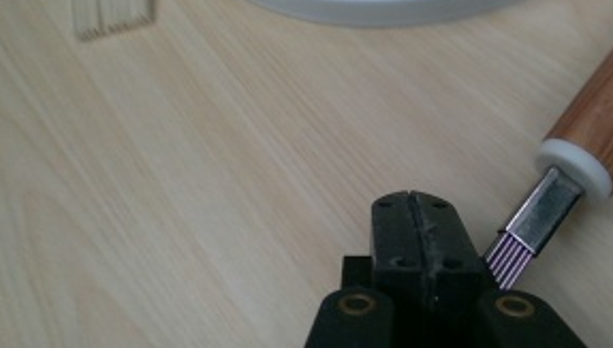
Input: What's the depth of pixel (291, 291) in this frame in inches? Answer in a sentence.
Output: The estimated depth of pixel (291, 291) from the camera is 5.0 inches.
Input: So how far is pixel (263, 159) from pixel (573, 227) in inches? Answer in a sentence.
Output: Pixel (573, 227) lies at a distance from pixel (263, 159) of about 3.6 inches.
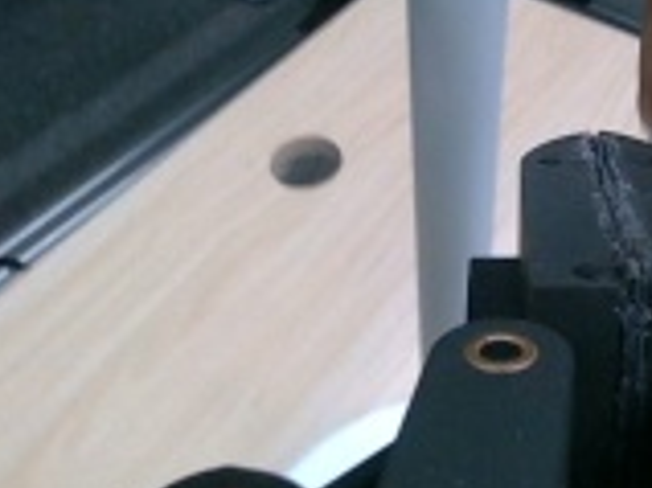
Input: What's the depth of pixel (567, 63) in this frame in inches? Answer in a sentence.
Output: The estimated depth of pixel (567, 63) from the camera is 26.1 inches.
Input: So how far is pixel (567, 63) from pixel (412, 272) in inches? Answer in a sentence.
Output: Pixel (412, 272) lies at a distance from pixel (567, 63) of about 8.9 inches.
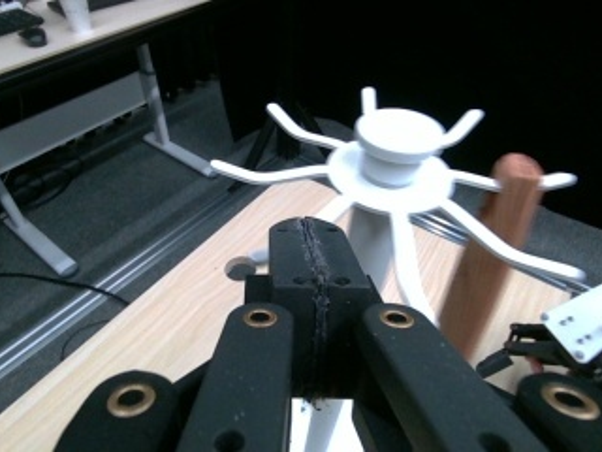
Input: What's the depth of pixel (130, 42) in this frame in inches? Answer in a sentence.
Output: The estimated depth of pixel (130, 42) from the camera is 43.8 inches.
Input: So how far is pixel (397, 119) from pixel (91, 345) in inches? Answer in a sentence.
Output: Pixel (91, 345) lies at a distance from pixel (397, 119) of about 21.4 inches.
